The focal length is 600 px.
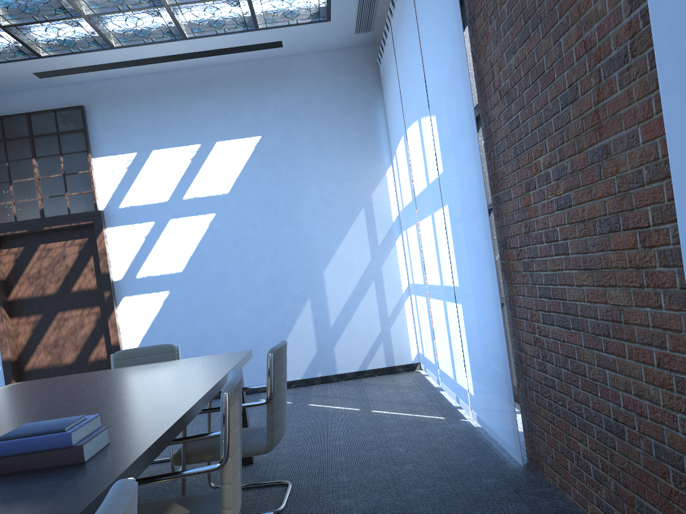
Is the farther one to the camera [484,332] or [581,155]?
[484,332]

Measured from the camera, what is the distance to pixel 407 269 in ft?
23.6

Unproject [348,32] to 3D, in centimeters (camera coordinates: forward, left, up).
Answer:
(692, -6, 255)

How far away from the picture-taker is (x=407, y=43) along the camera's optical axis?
5.29m

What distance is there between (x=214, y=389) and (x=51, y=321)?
16.9ft

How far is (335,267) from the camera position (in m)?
7.29

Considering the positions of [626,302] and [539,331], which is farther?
[539,331]

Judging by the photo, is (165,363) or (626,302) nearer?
(626,302)

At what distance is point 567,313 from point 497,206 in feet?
3.28

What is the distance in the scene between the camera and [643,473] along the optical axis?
216 centimetres

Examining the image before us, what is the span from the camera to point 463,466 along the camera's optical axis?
3643 millimetres

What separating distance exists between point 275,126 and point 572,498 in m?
5.56

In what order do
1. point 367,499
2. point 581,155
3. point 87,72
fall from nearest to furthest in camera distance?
point 581,155 < point 367,499 < point 87,72

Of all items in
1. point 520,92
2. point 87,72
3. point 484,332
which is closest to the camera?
point 520,92

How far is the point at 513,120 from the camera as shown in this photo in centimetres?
307

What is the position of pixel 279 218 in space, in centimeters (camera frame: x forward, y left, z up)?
(729, 77, 47)

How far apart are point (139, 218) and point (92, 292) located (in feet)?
3.52

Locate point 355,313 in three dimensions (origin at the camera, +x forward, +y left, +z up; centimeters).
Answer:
(728, -15, -68)

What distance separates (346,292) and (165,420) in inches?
199

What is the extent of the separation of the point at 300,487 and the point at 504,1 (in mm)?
2958

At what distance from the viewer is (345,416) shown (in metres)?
5.38

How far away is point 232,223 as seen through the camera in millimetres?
7273

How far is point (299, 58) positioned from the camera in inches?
290
